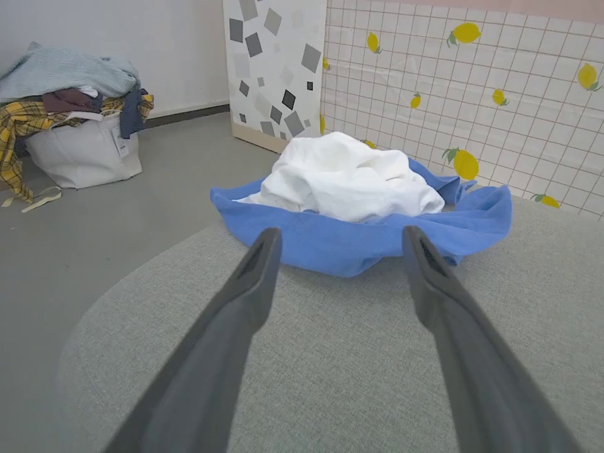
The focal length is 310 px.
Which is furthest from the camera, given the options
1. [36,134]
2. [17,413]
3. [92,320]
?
[36,134]

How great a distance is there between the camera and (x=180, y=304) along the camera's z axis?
0.280 meters

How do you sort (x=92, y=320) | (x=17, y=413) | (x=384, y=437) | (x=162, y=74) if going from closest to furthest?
(x=384, y=437)
(x=92, y=320)
(x=17, y=413)
(x=162, y=74)

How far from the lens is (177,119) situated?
182.6 centimetres

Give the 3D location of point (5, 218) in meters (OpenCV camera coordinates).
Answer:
(-1.003, -0.029, 1.085)

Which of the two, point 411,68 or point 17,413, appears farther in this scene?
point 411,68

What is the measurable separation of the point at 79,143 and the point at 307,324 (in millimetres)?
1236

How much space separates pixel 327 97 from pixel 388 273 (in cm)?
101.1

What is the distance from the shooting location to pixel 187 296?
286 millimetres

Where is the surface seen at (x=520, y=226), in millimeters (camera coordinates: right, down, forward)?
(266, 0, 349)

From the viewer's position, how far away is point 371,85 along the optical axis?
3.289 ft

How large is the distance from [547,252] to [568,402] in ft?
0.574

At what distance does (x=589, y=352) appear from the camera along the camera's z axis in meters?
0.210

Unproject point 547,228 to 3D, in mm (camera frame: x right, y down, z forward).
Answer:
(304, 2, 352)

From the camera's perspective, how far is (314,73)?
112.4 centimetres

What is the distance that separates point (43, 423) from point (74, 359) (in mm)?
490

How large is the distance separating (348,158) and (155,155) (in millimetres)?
1400

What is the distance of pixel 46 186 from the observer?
1245 mm

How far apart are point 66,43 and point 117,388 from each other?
1663 mm

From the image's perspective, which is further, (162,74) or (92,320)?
(162,74)

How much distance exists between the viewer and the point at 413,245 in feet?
0.306

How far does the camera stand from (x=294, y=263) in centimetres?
28.3

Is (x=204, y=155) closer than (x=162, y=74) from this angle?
Yes
